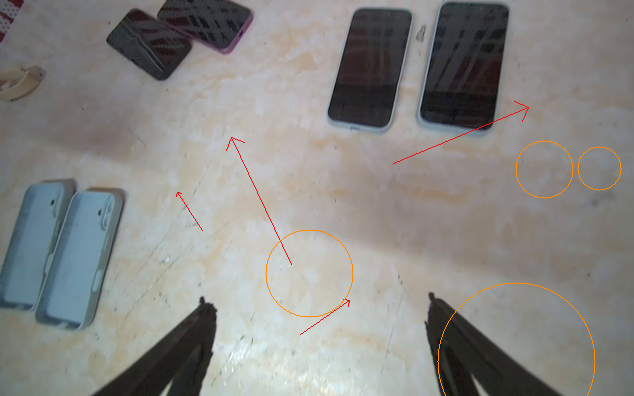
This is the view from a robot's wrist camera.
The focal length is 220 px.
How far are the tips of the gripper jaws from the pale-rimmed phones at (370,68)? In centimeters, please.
25.3 cm

